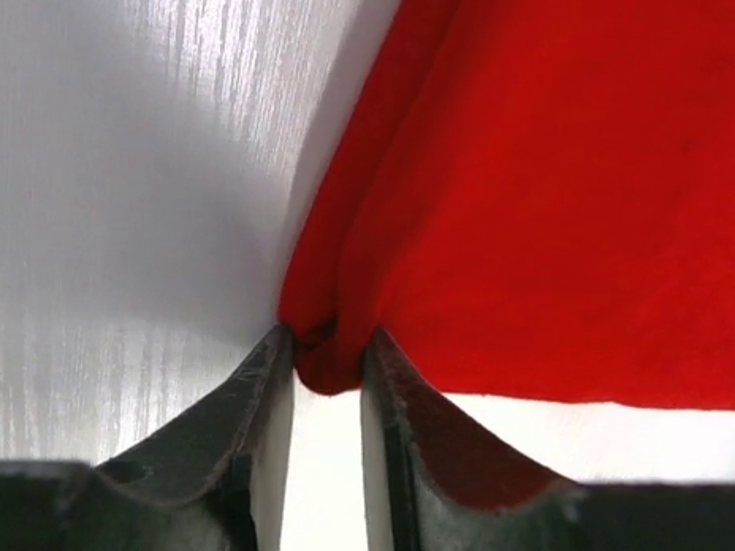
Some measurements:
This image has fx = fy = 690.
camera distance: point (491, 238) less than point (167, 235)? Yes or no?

No

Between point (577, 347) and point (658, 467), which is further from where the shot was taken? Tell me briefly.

Point (658, 467).

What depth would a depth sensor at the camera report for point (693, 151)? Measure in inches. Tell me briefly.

Roughly 6.8 inches.

